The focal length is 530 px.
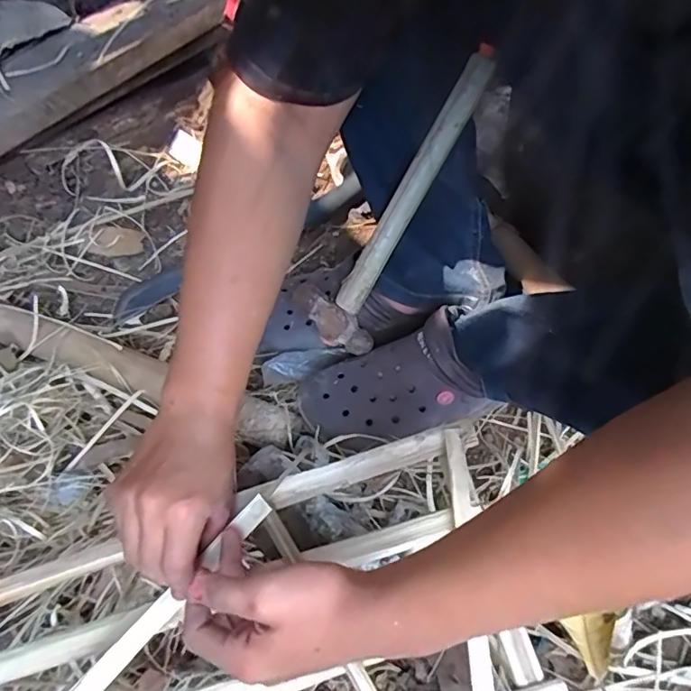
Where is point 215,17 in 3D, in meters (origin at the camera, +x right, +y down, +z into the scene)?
(-0.194, -0.488, 0.786)

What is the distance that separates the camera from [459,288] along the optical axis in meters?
0.527

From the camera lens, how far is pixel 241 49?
0.300 m

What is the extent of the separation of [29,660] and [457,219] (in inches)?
19.77

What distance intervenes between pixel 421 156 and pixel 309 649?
0.396m

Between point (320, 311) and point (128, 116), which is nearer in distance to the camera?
point (320, 311)

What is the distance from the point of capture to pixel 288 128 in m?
0.325

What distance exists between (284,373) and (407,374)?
13.5 cm

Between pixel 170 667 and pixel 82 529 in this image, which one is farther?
pixel 82 529

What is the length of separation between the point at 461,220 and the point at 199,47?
1.881ft

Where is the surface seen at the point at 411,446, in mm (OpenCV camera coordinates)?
(52, 80, 416)

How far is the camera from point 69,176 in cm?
76.3

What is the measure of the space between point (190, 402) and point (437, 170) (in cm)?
30.1

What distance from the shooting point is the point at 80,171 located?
74.7 cm

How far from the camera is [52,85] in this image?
0.683 meters

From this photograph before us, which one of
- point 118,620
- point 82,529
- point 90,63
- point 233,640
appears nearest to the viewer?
point 233,640

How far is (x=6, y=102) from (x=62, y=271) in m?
0.230

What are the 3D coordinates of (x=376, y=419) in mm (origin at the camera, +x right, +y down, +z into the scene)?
(29, 69, 497)

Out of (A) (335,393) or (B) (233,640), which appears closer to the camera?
(B) (233,640)

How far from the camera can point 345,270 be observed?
1.895 ft

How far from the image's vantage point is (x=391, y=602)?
269mm

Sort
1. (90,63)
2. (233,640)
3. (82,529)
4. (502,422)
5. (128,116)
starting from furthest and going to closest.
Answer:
(128,116)
(90,63)
(502,422)
(82,529)
(233,640)

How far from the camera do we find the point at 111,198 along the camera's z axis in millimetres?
751
